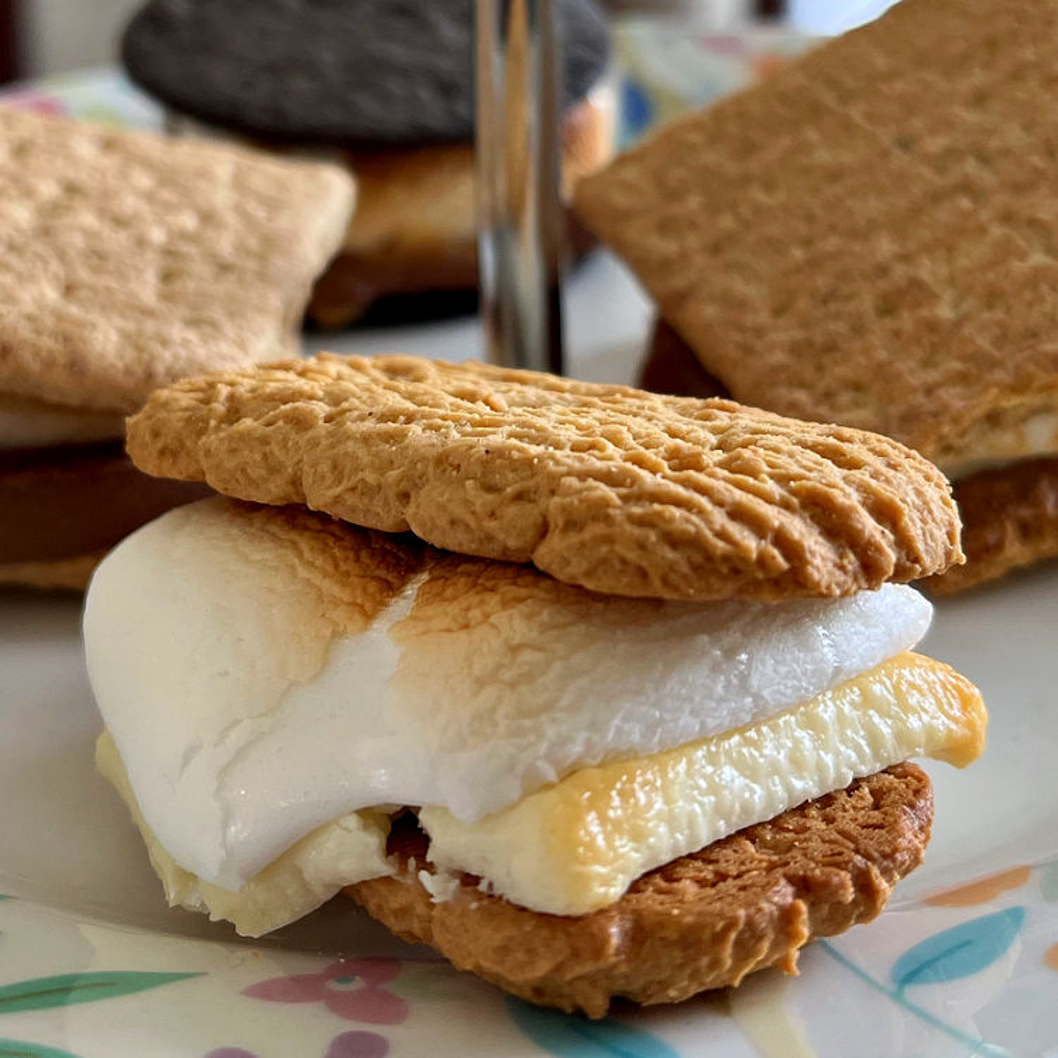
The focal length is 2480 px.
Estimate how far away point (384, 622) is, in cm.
16.3
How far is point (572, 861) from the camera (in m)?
0.15
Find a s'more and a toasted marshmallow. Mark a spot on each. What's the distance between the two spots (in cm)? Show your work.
S'more: pixel (529, 666), depth ≈ 15.5 cm
Toasted marshmallow: pixel (412, 675), depth ≈ 15.7 cm
Difference across the image ≈ 0.7 cm
Depth difference = 15.7 − 15.5 = 0.2 cm
Straight-line distance = √(difference across the image² + depth difference²) = √(0.7² + 0.2²) = 0.7 cm
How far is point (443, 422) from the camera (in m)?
0.16
